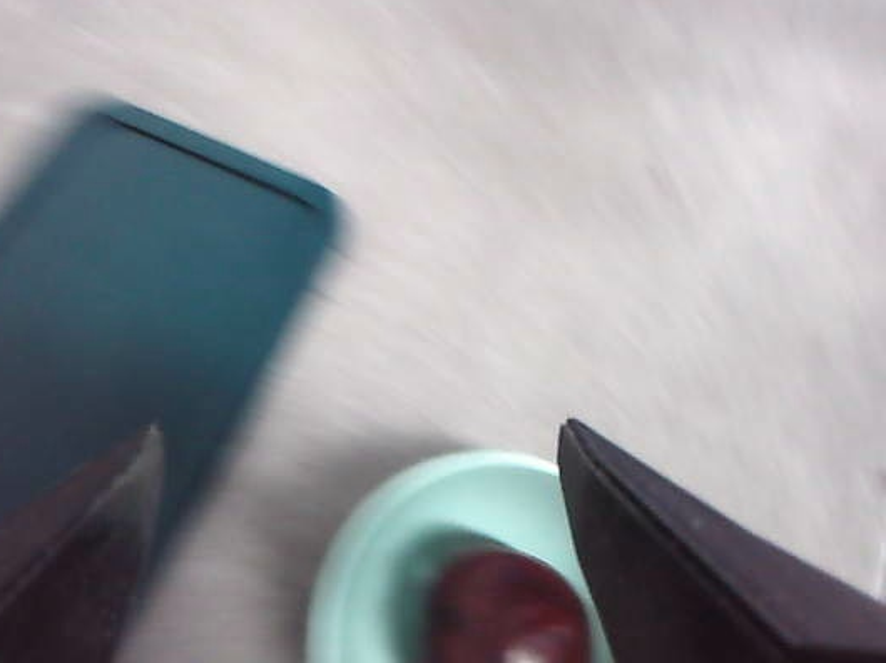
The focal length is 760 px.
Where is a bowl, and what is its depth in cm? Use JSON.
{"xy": [368, 565], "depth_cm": 27.3}
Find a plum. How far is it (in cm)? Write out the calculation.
Pixel: (505, 610)
Edge pixels: (430, 607), (582, 607)
Apparent span = 582 - 430 = 152 px
Real span ~ 5.2 cm
Distance = focal length * real span / apparent span = 760 * 5.2 / 152 = 26.0 cm
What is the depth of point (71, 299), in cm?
34.5
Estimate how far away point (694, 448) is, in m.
0.319
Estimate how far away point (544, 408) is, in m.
0.327
